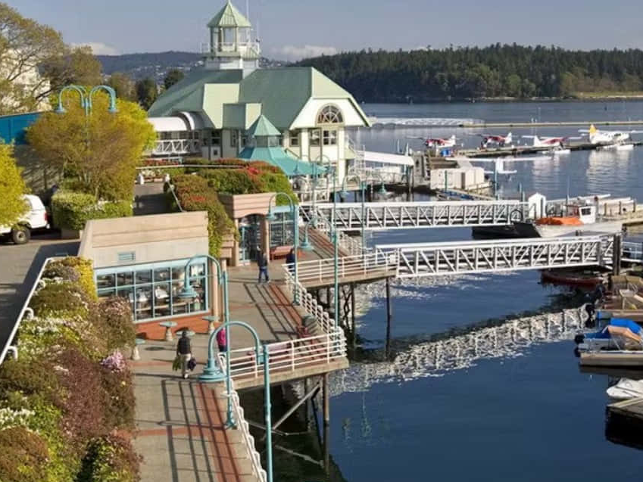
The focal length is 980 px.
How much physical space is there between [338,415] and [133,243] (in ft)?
33.4

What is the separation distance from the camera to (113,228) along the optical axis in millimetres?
32674

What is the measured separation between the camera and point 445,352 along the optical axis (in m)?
45.5

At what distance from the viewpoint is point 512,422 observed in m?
35.4

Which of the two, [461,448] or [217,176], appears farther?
[217,176]

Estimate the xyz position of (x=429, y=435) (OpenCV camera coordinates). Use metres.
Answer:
(3.78, 6.80, 34.19)

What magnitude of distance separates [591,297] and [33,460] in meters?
45.3

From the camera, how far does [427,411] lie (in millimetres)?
36959

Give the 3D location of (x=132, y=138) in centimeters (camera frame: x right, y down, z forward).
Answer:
(-886, -485, 4669)

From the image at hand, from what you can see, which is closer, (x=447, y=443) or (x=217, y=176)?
(x=447, y=443)

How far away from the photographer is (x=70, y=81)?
262 feet

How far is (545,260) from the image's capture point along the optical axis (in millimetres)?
56226

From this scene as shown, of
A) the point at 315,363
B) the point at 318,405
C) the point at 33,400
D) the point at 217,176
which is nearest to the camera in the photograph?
the point at 33,400

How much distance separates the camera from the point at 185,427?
24.1 metres

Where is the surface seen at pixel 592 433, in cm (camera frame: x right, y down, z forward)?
(952, 679, 3408)

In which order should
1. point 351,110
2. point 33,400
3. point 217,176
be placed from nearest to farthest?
point 33,400 → point 217,176 → point 351,110

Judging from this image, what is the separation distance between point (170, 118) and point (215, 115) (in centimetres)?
350

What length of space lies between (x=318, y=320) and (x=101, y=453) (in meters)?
17.0

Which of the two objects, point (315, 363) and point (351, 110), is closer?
point (315, 363)

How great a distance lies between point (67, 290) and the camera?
25656 millimetres

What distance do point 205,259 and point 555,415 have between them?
14.1m

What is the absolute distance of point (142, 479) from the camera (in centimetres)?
2082

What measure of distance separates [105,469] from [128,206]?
22.5m
